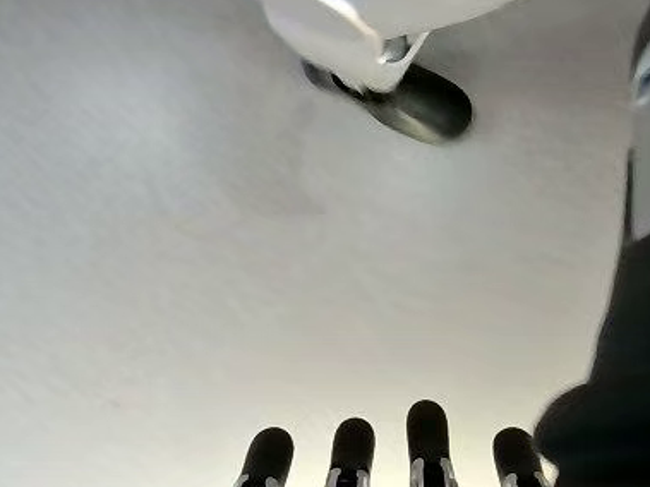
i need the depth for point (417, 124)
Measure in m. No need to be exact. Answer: 0.50 m.
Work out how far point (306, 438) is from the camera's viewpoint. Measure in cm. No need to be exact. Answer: I'd say 58 cm.
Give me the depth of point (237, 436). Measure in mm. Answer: 589 mm or so.
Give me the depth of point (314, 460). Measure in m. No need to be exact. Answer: Maybe 0.58 m.
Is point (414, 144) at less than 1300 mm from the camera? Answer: yes
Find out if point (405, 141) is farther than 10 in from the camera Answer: yes
